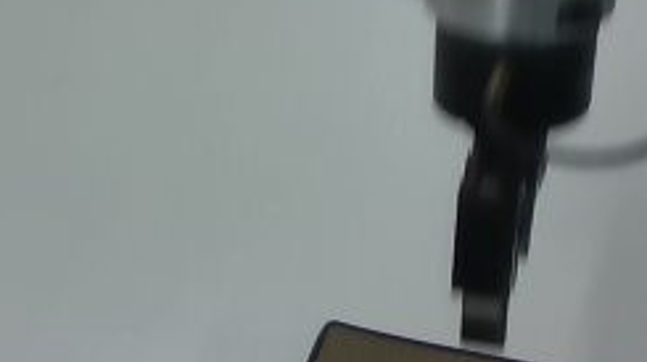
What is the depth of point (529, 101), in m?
0.74
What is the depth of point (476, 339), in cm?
79.0
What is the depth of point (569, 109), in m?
0.75
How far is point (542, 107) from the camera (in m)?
0.74
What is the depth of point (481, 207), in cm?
74.0
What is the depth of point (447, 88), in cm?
76.4
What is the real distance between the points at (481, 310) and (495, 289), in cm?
3.4
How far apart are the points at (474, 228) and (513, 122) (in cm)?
5.3
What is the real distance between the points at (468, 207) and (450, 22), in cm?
9.1
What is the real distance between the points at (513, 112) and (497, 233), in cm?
5.7
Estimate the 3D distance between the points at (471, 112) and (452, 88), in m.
0.01
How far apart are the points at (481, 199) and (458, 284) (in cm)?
4.5
